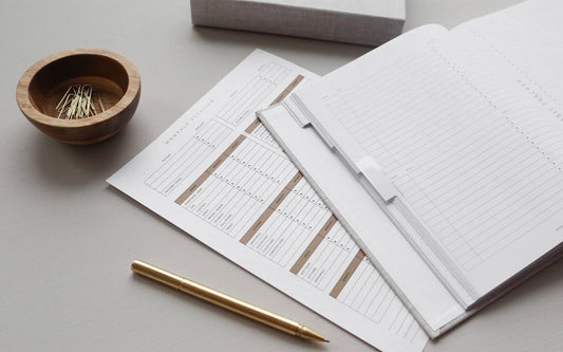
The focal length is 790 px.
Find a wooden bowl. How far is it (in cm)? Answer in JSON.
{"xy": [79, 72], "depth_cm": 62.0}
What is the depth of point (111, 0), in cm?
72.4
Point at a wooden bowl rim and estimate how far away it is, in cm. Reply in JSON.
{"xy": [78, 122], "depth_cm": 56.5}
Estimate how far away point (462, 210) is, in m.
0.562
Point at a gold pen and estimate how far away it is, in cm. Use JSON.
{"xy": [226, 300], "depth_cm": 53.1}
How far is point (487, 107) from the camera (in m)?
0.608
